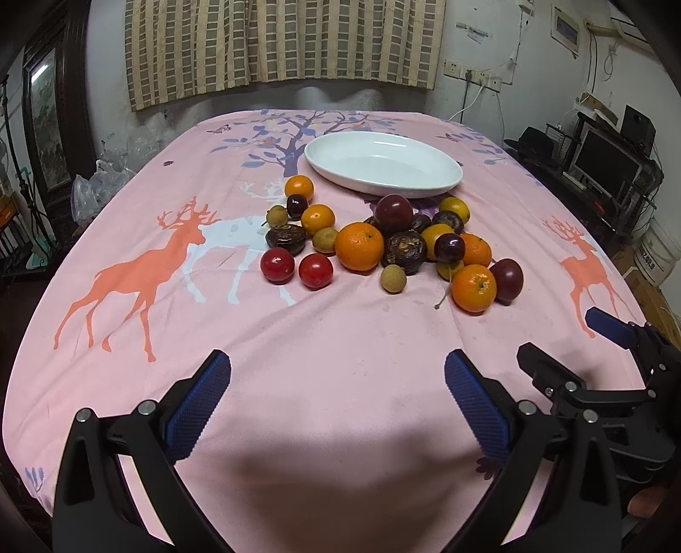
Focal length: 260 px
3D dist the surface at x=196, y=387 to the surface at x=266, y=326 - 12 centimetres
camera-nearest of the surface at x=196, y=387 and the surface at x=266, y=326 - The surface at x=196, y=387
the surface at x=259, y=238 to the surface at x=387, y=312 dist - 16 centimetres
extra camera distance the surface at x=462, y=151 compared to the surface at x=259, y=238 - 25 centimetres
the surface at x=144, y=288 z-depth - 22 centimetres
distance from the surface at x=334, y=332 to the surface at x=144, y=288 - 20 centimetres
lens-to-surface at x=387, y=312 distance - 21 centimetres
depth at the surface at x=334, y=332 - 20 centimetres
